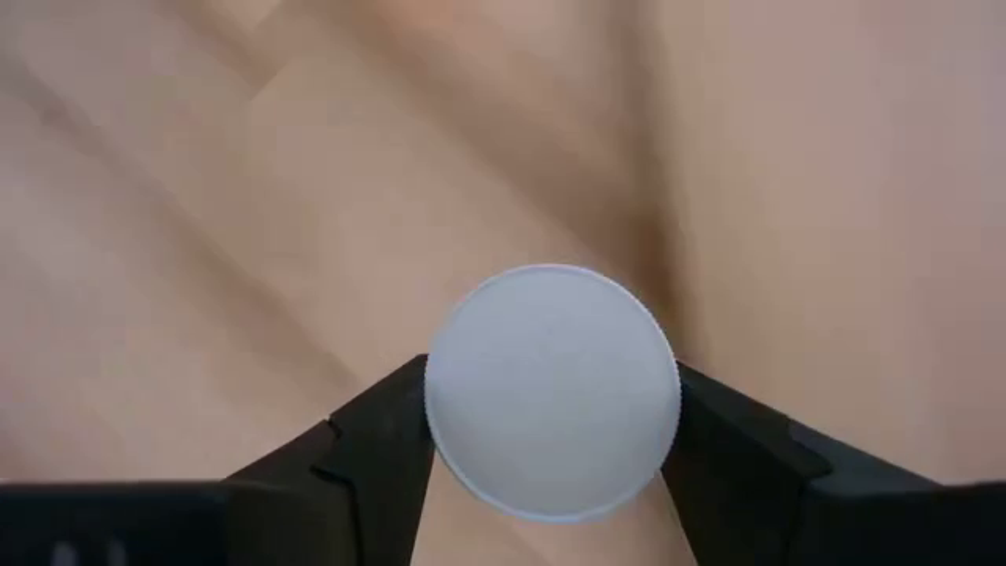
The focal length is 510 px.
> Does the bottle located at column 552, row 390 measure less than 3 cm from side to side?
no
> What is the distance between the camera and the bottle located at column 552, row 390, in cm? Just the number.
8.9
